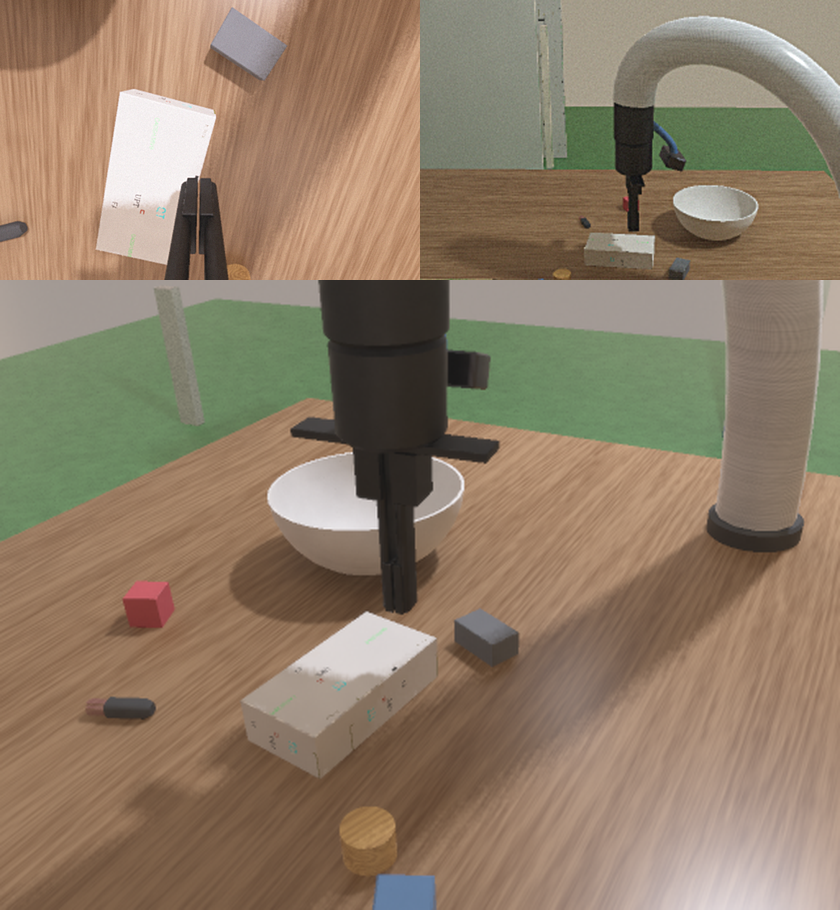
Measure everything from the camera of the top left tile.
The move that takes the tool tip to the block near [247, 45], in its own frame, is 3.5 cm right, 8.6 cm up and 6.4 cm forward.
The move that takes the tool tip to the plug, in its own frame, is 19.0 cm left, 8.0 cm down and 7.5 cm forward.
